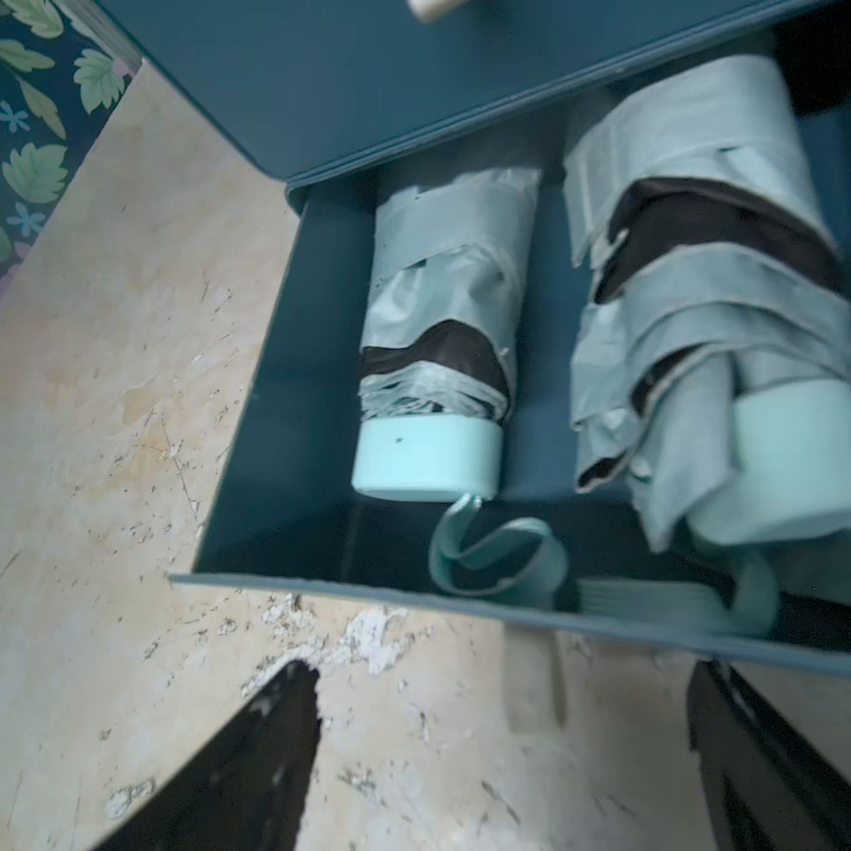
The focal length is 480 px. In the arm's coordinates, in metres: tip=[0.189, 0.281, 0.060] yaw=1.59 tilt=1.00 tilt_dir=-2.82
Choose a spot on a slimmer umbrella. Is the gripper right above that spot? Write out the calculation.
Slimmer umbrella: pixel (444, 296)
Where the gripper would land: (566, 684)
Error right in the picture: about -0.021 m
Error up in the picture: about 0.105 m
Picture right, in the arm's axes = (cos(yaw), sin(yaw)) = (cos(1.59), sin(1.59)) = (-0.019, 1.000)
Picture up, in the arm's axes = (-sin(yaw), cos(yaw)) = (-1.000, -0.019)
Move = error right * picture right + error up * picture up = -0.021 * (-0.019, 1.000) + 0.105 * (-1.000, -0.019) = (-0.105, -0.023) m
New position = tip + move = (0.189, 0.281) + (-0.105, -0.023) = (0.084, 0.258) m
Length of the move = sqrt((-0.105)^2 + (-0.023)^2) = 0.107 m
Lined up (within 0.02 m)? 0.107 >= 0.02, so no
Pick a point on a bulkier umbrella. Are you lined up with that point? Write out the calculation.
Bulkier umbrella: pixel (709, 296)
Where the gripper would land: (566, 684)
Error right in the picture: about 0.053 m
Error up in the picture: about 0.067 m
Picture right, in the arm's axes = (cos(yaw), sin(yaw)) = (cos(1.59), sin(1.59)) = (-0.019, 1.000)
Picture up, in the arm's axes = (-sin(yaw), cos(yaw)) = (-1.000, -0.019)
Move = error right * picture right + error up * picture up = 0.053 * (-0.019, 1.000) + 0.067 * (-1.000, -0.019) = (-0.068, 0.052) m
New position = tip + move = (0.189, 0.281) + (-0.068, 0.052) = (0.121, 0.333) m
Length of the move = sqrt((-0.068)^2 + 0.052^2) = 0.086 m
Lined up (within 0.02 m)? 0.086 >= 0.02, so no
